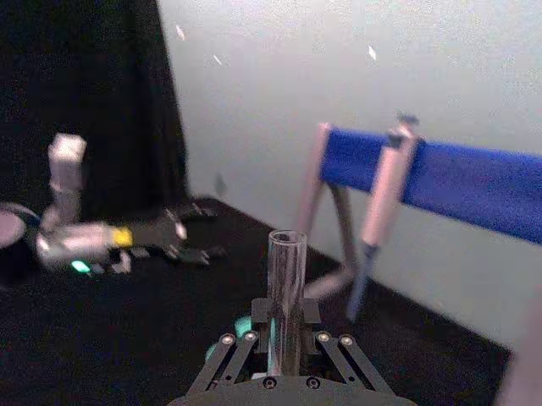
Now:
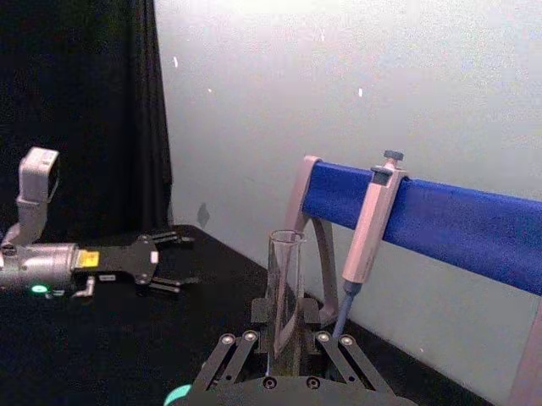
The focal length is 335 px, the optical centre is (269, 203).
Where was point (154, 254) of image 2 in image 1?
[182, 229]
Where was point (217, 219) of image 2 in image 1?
[234, 188]
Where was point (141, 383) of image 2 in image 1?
[179, 344]
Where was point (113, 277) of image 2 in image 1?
[146, 253]
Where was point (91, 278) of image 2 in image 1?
[123, 252]
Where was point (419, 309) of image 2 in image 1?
[437, 266]
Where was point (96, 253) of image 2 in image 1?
[128, 231]
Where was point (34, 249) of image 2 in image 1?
[70, 231]
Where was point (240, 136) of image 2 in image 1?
[253, 105]
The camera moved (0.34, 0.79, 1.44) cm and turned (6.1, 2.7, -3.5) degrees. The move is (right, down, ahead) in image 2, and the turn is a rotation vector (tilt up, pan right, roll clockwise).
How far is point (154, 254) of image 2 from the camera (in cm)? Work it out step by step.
Same point in image 1: (182, 229)
Lens distortion: small
With the camera's turn undone = (182, 229) rotated by (-6.1, -2.7, 3.5) degrees = (161, 260)
Shift in x = 161 - 154 = 7 px, too small to triangulate
Estimated depth ≈ 44.0 cm
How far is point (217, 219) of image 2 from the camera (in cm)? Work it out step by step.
Same point in image 1: (234, 188)
Lens distortion: small
With the camera's turn undone = (234, 188) rotated by (-6.1, -2.7, 3.5) degrees = (218, 221)
Shift in y = 221 - 219 = 2 px, too small to triangulate
Estimated depth ≈ 86.4 cm
